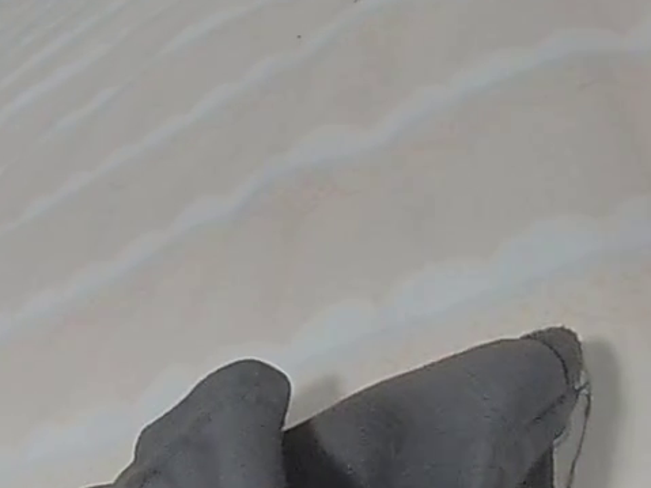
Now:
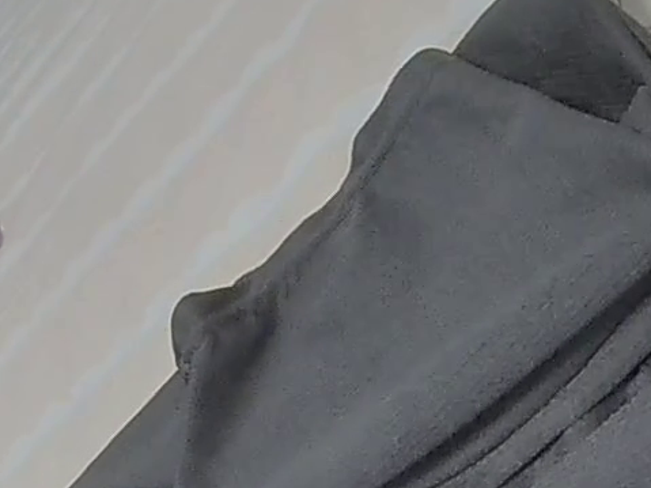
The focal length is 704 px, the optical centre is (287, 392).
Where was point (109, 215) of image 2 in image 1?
[6, 303]
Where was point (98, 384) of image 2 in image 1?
out of view
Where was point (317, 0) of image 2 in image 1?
[284, 164]
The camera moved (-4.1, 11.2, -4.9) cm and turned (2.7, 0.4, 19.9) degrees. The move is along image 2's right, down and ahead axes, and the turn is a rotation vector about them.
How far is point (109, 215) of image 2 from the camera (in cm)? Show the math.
In image 1: (6, 303)
Lens distortion: too large to triangulate
Depth ≈ 35.5 cm
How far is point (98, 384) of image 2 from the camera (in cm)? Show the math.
In image 1: out of view, so can't triangulate
Depth ≈ 30.7 cm
